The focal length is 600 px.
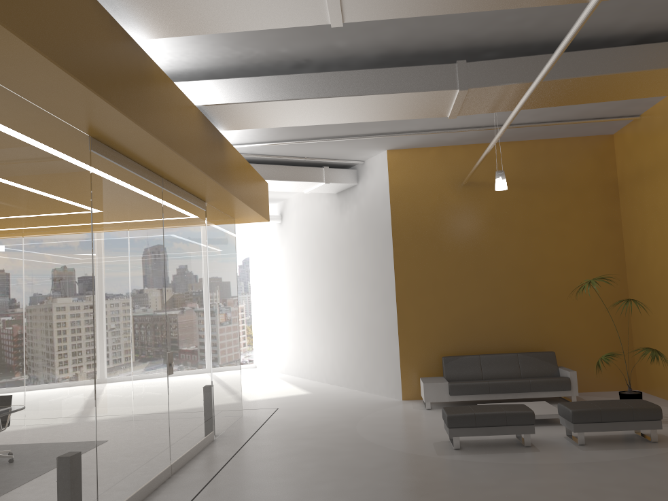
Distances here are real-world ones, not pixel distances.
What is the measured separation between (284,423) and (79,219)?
17.5 ft

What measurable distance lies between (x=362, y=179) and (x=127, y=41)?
7412 millimetres

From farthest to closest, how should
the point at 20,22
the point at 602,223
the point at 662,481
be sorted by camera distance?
the point at 602,223 → the point at 662,481 → the point at 20,22

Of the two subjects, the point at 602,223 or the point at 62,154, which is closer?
the point at 62,154

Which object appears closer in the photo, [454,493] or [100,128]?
[100,128]

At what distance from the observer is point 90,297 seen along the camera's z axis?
493 centimetres

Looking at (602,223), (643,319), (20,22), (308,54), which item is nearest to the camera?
(20,22)

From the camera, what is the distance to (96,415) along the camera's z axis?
494 centimetres

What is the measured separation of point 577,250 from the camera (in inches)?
417

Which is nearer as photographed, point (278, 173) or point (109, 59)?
point (109, 59)

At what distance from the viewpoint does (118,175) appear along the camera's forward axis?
566cm

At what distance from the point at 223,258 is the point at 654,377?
7.14 metres

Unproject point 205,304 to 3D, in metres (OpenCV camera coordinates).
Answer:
(-1.76, 0.73, 8.24)

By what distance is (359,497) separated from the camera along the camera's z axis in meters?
5.44

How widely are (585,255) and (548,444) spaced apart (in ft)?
15.1

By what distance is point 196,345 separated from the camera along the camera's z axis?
770 cm

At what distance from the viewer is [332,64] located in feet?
22.8

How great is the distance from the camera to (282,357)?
15.9 metres

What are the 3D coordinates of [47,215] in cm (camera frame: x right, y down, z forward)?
(-207, -25, 436)

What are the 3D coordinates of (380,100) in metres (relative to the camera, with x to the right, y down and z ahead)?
(0.53, -1.70, 6.82)

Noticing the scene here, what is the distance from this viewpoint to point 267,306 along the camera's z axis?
16888 mm

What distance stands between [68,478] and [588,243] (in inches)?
358

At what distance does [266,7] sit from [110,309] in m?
2.88
